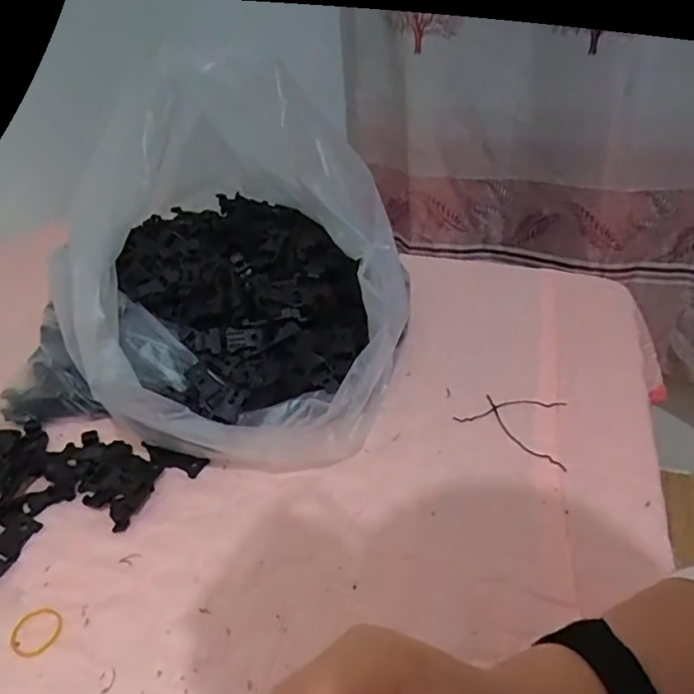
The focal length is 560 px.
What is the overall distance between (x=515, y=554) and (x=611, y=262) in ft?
2.851

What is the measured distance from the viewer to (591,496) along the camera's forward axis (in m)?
0.411

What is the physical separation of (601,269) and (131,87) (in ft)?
3.013

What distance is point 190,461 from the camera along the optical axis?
0.444 metres

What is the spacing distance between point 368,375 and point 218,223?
0.904 ft

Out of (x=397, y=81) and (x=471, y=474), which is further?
(x=397, y=81)

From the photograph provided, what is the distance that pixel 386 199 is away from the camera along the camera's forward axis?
3.814 ft

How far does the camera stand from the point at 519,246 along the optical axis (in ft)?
3.734

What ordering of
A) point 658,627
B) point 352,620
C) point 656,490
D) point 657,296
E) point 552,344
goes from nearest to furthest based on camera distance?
point 658,627, point 352,620, point 656,490, point 552,344, point 657,296

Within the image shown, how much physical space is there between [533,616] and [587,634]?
8.7 cm

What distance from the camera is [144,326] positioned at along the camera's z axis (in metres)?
0.483

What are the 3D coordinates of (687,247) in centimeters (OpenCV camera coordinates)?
(63.9, -18.6, 105.8)

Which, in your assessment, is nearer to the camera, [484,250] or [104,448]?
[104,448]

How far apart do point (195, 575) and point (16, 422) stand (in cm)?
23.9

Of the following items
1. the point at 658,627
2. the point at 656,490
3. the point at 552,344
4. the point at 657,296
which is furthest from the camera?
the point at 657,296

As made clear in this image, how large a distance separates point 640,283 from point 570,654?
1016mm

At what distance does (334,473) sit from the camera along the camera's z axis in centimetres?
42.8

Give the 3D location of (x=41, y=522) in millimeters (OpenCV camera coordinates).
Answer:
(-218, 125, 403)

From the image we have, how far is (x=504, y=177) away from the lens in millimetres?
1083

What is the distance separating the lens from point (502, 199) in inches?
42.72

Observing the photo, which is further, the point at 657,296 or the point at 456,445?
the point at 657,296

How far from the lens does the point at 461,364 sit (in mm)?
539

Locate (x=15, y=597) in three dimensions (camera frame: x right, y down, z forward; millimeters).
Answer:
(-208, 157, 355)
